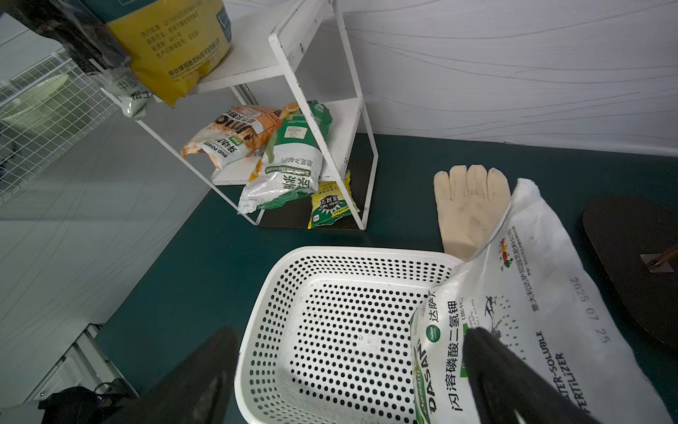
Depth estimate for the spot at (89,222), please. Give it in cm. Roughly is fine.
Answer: approx. 57 cm
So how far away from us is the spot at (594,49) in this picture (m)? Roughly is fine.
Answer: approx. 0.37 m
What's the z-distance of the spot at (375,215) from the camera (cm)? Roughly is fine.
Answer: approx. 54 cm
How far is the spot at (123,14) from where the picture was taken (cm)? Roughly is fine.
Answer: approx. 22 cm
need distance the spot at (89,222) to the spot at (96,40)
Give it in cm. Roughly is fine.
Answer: approx. 54 cm
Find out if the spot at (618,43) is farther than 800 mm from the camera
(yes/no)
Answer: no
